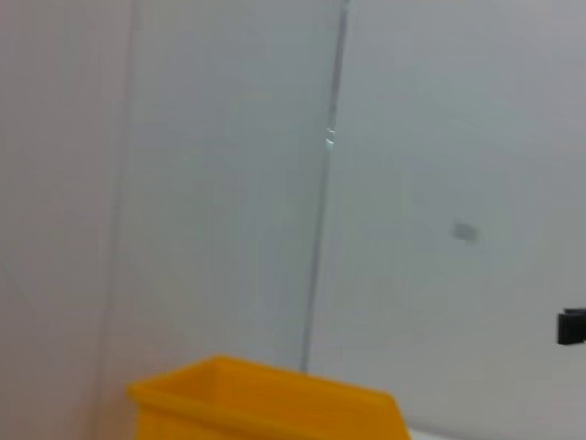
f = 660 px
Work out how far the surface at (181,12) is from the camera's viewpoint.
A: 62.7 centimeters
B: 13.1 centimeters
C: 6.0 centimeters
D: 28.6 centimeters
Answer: A
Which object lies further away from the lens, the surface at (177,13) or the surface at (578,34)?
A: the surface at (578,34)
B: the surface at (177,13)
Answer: A
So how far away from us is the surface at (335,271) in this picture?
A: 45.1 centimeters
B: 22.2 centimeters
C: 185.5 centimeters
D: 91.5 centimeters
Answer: D
